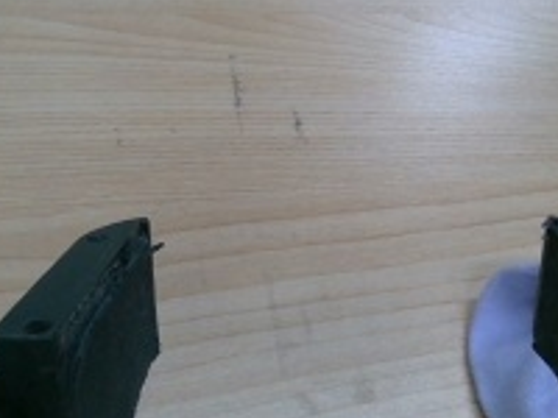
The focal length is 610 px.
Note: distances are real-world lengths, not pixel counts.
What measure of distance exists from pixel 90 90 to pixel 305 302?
0.111 m

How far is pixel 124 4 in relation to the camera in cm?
25.1

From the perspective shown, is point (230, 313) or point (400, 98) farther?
point (400, 98)

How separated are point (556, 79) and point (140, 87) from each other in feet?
0.572

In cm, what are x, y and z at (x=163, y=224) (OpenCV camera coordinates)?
(-3.6, 0.5, 18.9)

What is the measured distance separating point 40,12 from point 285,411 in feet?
0.599

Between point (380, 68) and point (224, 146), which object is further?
point (380, 68)

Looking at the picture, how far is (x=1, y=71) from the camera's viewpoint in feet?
0.719

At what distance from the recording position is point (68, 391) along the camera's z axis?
0.068 m

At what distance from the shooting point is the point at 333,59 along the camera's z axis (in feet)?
0.813

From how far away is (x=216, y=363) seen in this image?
0.164m

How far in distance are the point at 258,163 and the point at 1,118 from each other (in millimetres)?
88

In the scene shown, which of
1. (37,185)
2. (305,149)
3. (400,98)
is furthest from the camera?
(400,98)

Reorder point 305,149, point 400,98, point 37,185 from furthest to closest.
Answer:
point 400,98, point 305,149, point 37,185

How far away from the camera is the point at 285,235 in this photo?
19.3 centimetres

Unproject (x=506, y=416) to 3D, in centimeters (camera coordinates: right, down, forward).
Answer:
(6.0, 5.5, 15.8)

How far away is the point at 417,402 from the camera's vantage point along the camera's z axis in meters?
0.165

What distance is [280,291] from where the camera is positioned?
0.180 meters

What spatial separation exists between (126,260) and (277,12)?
0.647ft

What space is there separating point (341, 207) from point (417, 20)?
0.116 metres

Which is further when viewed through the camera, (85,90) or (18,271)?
(85,90)

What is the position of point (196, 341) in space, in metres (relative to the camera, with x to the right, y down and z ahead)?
(-0.023, 0.037, 0.167)

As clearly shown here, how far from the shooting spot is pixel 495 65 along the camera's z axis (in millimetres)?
260
